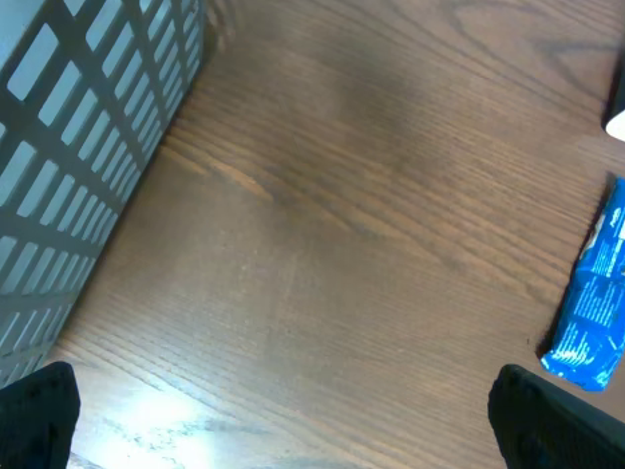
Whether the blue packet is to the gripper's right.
yes

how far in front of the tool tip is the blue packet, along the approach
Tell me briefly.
About 9.7 inches along the axis.

